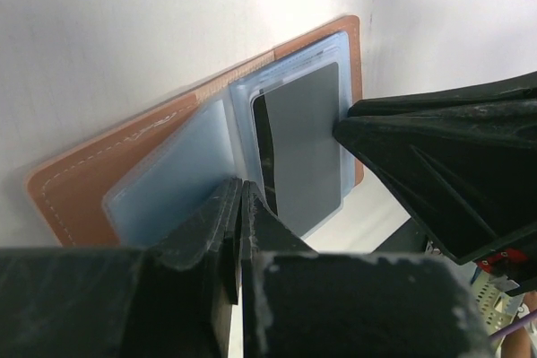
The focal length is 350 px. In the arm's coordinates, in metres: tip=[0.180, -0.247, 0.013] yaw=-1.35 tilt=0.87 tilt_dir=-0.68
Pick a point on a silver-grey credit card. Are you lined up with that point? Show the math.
Silver-grey credit card: at (307, 143)
Where the gripper would land if lowered straight down: (228, 174)
Gap right in the picture: about 0.039 m
Gap up in the picture: about 0.008 m
Picture right, in the arm's axes = (cos(yaw), sin(yaw)) = (cos(-1.35), sin(-1.35)) = (0.219, -0.976)
Picture up, in the arm's axes = (-sin(yaw), cos(yaw)) = (0.976, 0.219)
Move = gap right * picture right + gap up * picture up = 0.039 * (0.219, -0.976) + 0.008 * (0.976, 0.219) = (0.016, -0.036) m
Goal = tip + move = (0.180, -0.247) + (0.016, -0.036) = (0.196, -0.283) m
Length of the move = sqrt(0.016^2 + (-0.036)^2) = 0.039 m
Lined up (within 0.02 m)? 0.039 >= 0.02, so no
